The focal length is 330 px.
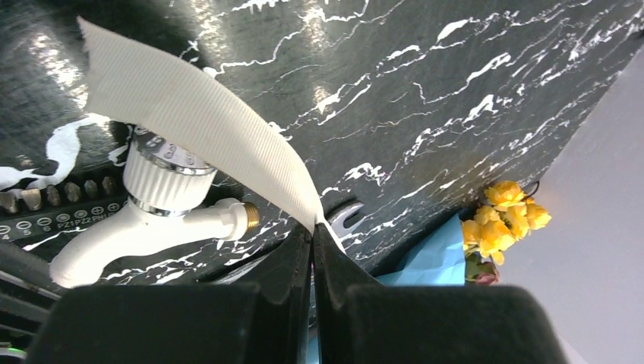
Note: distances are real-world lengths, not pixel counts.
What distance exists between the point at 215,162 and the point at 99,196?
0.268ft

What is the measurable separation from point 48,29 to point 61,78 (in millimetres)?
18

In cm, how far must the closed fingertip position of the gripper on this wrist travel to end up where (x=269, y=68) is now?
8.2

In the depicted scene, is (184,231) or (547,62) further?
(547,62)

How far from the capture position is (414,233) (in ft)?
1.607

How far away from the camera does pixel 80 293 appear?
0.033 m

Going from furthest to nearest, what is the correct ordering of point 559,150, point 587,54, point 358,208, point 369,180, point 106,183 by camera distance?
1. point 559,150
2. point 587,54
3. point 358,208
4. point 369,180
5. point 106,183

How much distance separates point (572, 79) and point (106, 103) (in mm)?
504

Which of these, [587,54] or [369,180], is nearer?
[369,180]

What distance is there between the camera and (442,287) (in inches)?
1.32

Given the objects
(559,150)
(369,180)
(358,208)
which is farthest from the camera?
(559,150)

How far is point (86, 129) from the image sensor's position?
0.457ft

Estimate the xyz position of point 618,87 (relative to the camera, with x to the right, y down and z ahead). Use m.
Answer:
(0.482, -0.156, 0.516)

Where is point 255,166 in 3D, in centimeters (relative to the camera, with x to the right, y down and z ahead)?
(-2.2, -0.7, 11.9)

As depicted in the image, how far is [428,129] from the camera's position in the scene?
0.978 ft

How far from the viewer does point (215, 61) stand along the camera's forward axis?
15.0cm

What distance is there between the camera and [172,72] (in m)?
0.115

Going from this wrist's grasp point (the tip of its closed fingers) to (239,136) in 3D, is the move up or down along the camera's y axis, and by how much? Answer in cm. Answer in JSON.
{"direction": "up", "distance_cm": 3.5}

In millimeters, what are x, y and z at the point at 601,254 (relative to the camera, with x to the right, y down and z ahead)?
(612, 149, 693)

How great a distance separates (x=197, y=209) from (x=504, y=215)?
49.4 cm

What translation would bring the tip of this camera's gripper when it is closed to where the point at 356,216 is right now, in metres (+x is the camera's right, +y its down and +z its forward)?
(0.043, 0.014, 0.185)

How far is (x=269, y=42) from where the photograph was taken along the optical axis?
157 mm

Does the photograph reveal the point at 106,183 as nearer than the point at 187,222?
Yes

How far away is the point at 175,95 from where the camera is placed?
0.115 meters

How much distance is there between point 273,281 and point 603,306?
3.282 feet

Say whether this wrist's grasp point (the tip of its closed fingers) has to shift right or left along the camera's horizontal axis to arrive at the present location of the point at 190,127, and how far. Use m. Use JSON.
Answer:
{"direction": "left", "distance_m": 0.042}

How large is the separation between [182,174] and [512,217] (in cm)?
54.1
